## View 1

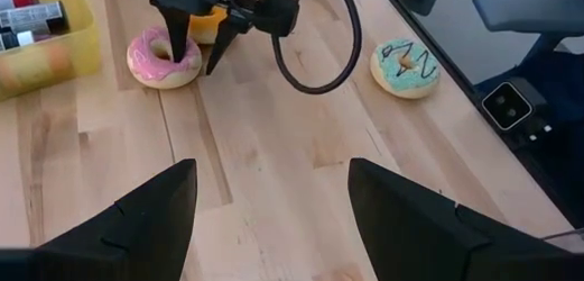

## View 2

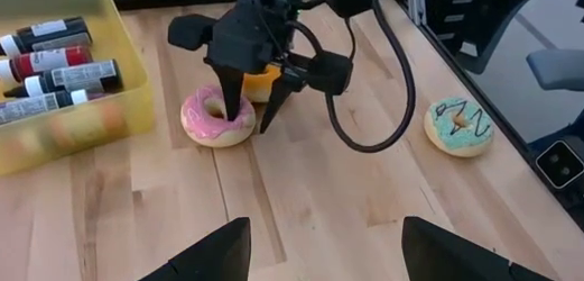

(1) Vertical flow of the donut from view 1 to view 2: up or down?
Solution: down
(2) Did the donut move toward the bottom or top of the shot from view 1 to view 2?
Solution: bottom
